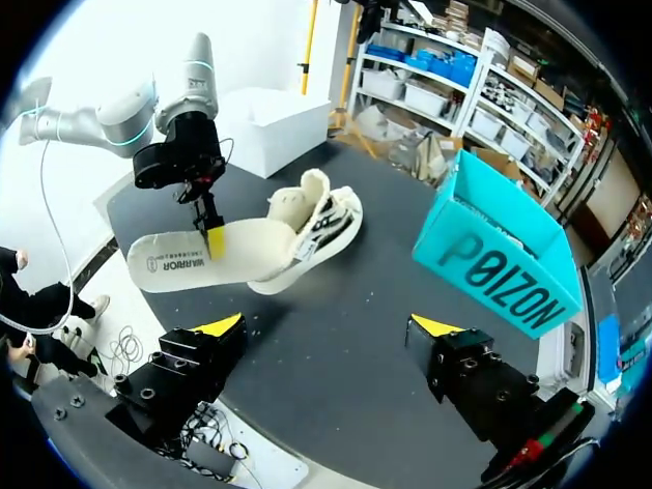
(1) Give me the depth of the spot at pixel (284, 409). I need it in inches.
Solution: About 8.9 inches
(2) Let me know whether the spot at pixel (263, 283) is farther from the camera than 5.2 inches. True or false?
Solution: True
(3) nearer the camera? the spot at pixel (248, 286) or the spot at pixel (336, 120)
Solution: The spot at pixel (248, 286)
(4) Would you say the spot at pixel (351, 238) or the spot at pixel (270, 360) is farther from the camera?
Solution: The spot at pixel (351, 238)
